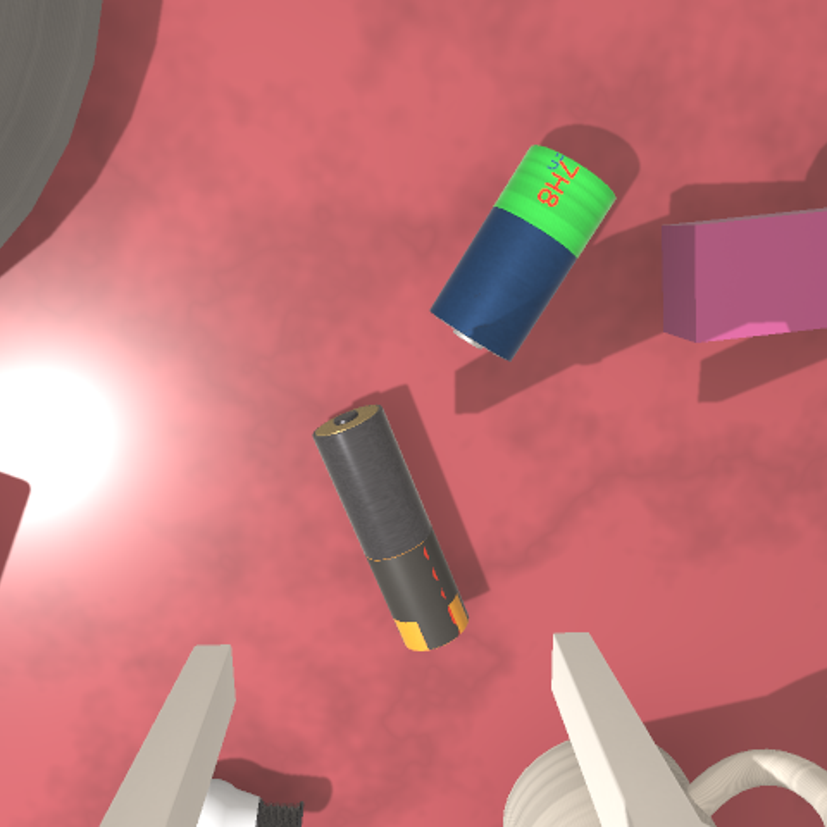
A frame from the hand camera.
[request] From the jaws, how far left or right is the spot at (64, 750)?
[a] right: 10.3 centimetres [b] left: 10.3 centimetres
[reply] [b]
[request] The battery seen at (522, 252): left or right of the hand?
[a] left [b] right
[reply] [b]
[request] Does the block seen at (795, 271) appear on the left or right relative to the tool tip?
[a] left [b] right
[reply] [b]
